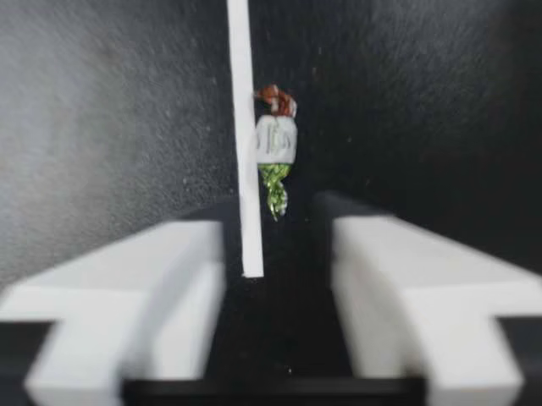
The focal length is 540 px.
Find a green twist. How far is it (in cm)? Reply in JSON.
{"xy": [273, 172], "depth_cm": 24.4}
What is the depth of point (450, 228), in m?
0.244
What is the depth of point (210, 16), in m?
0.249
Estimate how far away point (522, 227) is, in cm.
24.4
